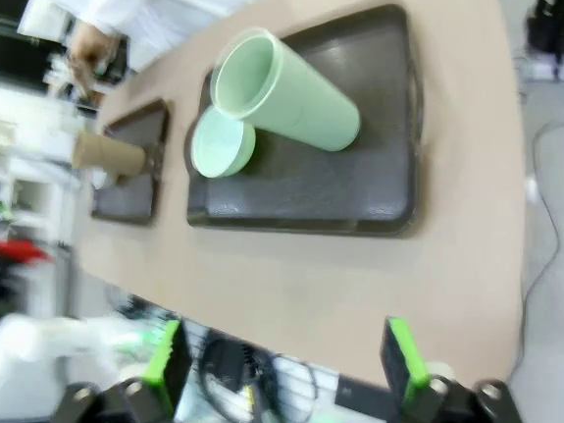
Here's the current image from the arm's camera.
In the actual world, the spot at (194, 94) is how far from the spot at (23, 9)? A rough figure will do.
4522 mm

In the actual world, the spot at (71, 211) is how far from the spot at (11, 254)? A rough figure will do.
967 mm

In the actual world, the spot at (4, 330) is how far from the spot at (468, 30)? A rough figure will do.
1161 mm

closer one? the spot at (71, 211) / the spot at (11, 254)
the spot at (11, 254)

